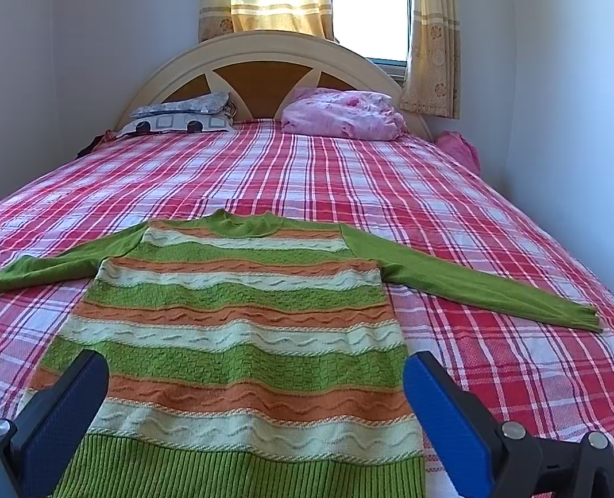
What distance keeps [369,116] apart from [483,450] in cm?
164.0

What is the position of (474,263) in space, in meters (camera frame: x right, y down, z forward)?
(0.297, 0.025, 0.572)

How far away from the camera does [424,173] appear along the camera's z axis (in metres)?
1.082

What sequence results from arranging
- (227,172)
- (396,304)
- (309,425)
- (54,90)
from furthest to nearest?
(54,90) > (227,172) > (396,304) > (309,425)

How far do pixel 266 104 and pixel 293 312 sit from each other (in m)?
1.783

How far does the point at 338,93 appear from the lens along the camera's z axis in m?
1.687

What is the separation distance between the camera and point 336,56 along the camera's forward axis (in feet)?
5.880

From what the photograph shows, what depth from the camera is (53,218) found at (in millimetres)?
664

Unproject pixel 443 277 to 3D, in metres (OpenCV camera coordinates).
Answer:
(0.212, 0.043, 0.513)

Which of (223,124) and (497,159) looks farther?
(497,159)

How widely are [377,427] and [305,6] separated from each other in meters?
2.123

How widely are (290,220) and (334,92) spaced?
4.338ft

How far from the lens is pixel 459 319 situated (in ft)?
1.388

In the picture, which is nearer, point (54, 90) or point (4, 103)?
point (4, 103)

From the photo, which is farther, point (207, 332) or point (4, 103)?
point (4, 103)

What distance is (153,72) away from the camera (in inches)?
72.24

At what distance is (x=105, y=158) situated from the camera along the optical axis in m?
1.198

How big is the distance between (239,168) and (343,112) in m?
0.787

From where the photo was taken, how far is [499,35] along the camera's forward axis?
1.782 metres

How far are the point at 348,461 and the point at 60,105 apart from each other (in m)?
2.631

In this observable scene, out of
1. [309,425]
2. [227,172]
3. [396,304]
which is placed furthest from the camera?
[227,172]

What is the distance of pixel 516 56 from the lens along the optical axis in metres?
1.848

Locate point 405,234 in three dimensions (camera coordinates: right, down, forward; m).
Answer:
(0.190, -0.027, 0.657)
